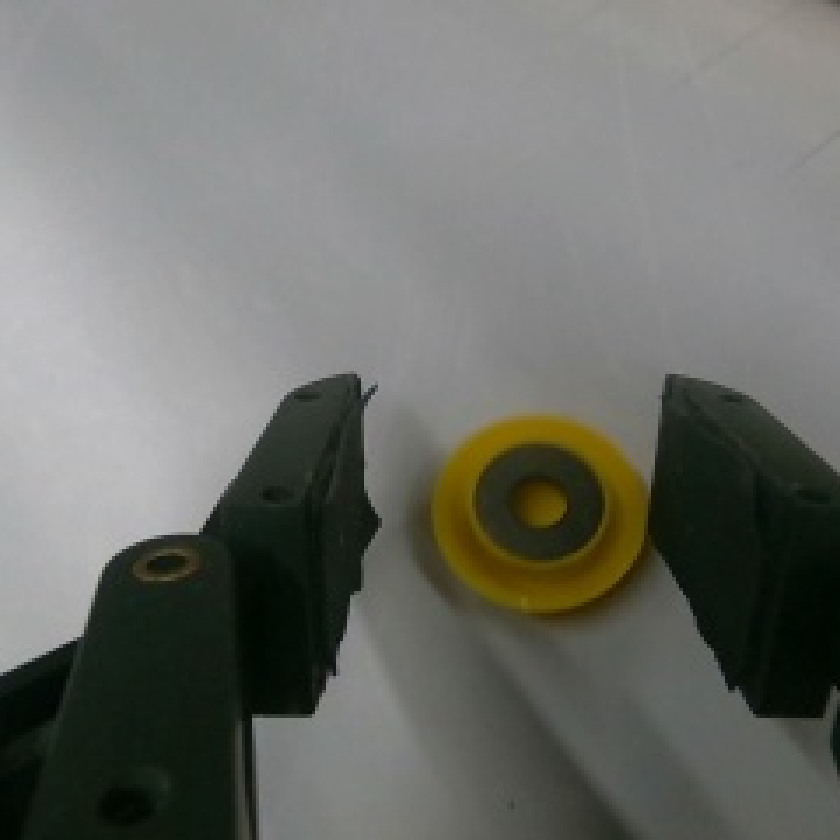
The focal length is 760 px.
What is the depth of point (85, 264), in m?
0.147
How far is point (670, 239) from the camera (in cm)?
13.7
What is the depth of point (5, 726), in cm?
6.2
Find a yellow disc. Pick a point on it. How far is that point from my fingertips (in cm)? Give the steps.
Where the fingertips would meet: at (510, 463), depth ≈ 11.2 cm
Yellow disc: at (558, 582), depth ≈ 10.3 cm
Ahead = object depth − fingertip depth = 10.3 − 11.2 = -0.9 cm
Right of the fingertips ≈ 0.6 cm
Down from the fingertips ≈ 1.6 cm
Distance = √(ahead² + right² + down²) = √((-0.9)² + 0.6² + 1.6²) = 1.9 cm
